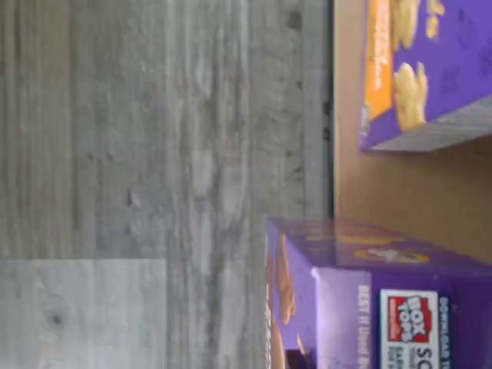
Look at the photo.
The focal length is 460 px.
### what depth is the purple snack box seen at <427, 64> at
20.8 centimetres

